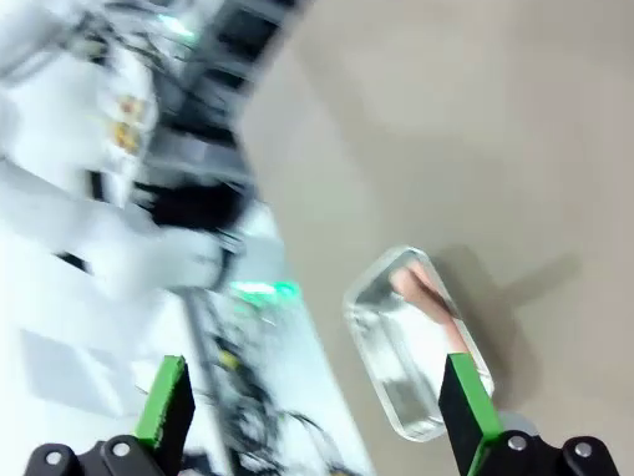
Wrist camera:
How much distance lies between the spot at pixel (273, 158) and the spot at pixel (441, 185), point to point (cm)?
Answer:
35.4 cm.
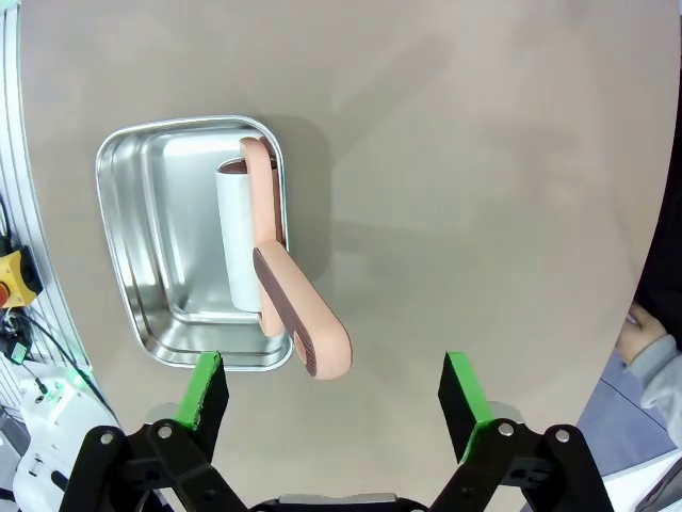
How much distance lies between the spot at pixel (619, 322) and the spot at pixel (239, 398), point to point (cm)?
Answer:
42.1 cm.
